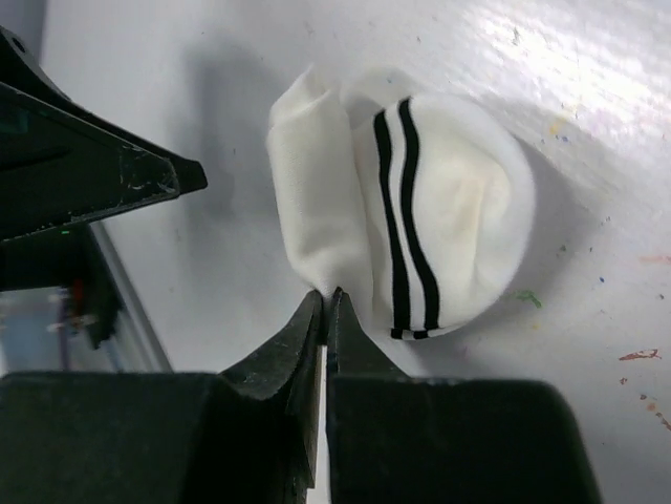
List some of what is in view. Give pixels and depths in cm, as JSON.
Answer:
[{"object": "table", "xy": [587, 63], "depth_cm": 11.1}, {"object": "white sock", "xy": [419, 210], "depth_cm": 13.7}]

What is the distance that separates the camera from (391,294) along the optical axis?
0.496 feet

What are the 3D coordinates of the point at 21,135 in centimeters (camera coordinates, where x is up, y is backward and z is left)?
(3.8, -13.5, 10.7)

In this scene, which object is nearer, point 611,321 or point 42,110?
point 611,321

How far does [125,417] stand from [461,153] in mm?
113

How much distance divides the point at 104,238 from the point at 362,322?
0.318 metres

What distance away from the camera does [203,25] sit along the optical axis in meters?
0.243

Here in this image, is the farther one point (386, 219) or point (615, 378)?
point (386, 219)

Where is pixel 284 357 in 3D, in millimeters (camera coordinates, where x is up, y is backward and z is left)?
(-23, -87, 12)

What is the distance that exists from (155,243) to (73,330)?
23.5cm

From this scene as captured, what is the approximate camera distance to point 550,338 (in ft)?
0.400

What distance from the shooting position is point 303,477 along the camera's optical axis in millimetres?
74

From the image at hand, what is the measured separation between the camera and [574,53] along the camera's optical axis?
0.113 metres

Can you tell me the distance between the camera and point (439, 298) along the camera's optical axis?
0.438 feet

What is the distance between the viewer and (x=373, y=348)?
3.66 inches

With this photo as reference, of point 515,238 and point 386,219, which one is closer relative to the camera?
point 515,238

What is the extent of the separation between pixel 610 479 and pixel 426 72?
13.8 cm

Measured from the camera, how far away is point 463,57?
13.5 centimetres
